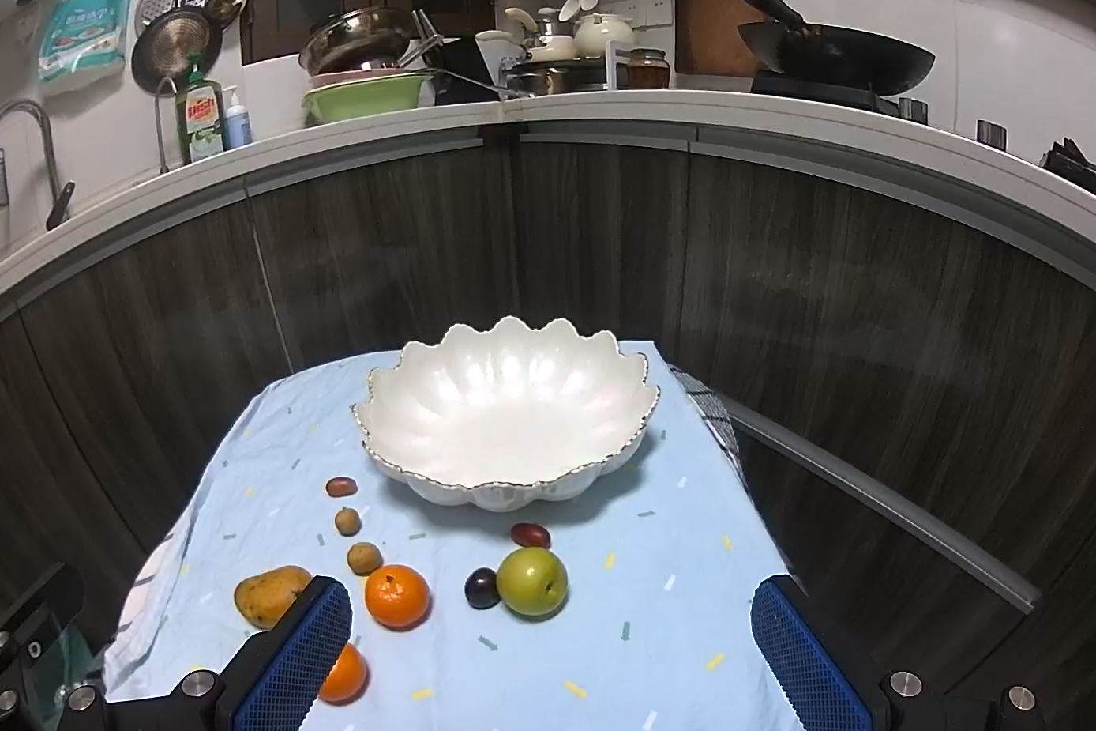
- 2 cm wide hole, the green apple pass or not
True or false?
- false
- which one is more distant the white scalloped bowl or the green apple
Answer in a sentence.
- The white scalloped bowl lies farther out.
